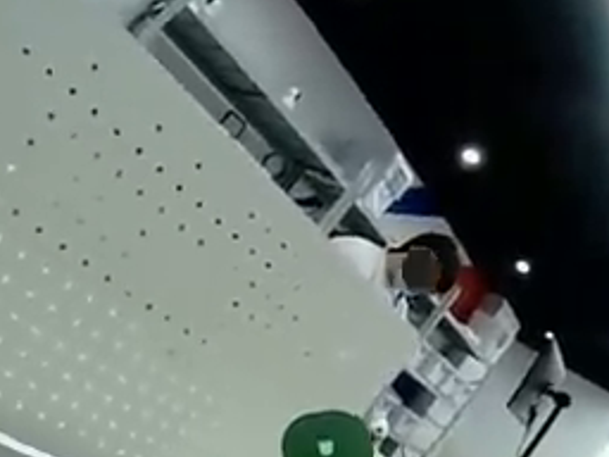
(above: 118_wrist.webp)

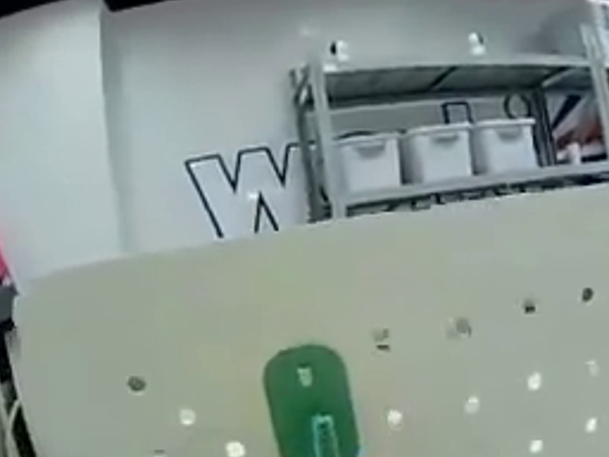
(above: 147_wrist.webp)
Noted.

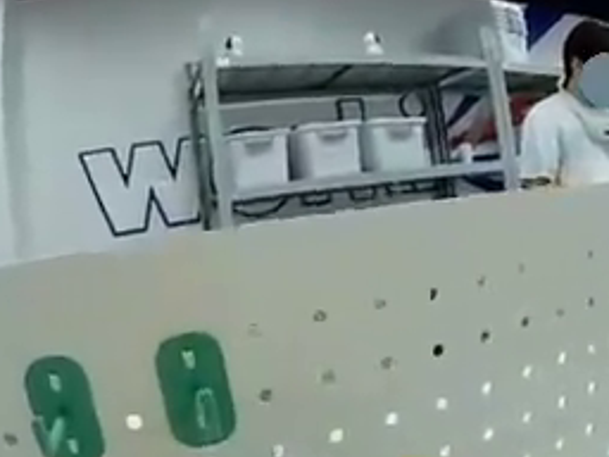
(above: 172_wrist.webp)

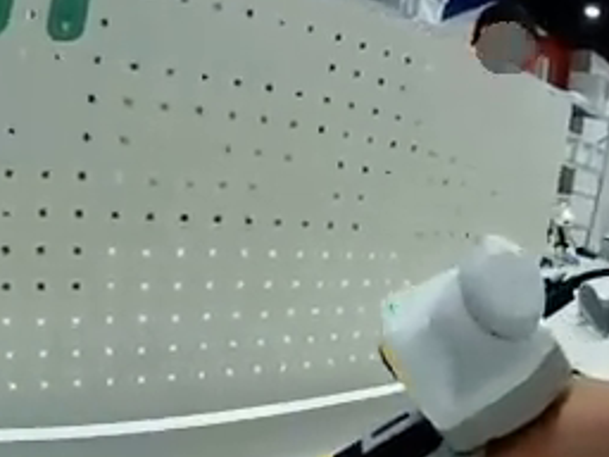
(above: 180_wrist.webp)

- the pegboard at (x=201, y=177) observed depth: 0.36 metres
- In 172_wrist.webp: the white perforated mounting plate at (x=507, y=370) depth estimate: 0.22 metres
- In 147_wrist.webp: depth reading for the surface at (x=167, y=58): 2.57 metres
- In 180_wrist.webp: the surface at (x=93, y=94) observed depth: 0.30 metres
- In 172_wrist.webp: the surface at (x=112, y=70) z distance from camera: 2.45 metres
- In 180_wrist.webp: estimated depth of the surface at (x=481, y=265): 0.18 metres
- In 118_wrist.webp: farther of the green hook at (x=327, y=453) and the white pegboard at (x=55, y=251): The white pegboard
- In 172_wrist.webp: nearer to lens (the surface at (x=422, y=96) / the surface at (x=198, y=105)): The surface at (x=198, y=105)
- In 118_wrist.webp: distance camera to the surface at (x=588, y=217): 3.42 metres
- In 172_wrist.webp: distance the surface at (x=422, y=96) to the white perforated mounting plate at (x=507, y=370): 3.02 metres
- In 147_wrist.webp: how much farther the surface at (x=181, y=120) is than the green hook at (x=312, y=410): 2.41 metres
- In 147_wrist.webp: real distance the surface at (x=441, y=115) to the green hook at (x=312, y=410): 2.79 metres
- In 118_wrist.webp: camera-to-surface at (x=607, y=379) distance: 4.96 metres
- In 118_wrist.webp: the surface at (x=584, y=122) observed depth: 2.72 metres
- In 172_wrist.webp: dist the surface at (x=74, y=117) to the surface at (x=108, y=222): 0.58 metres
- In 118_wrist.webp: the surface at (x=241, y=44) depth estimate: 2.97 metres
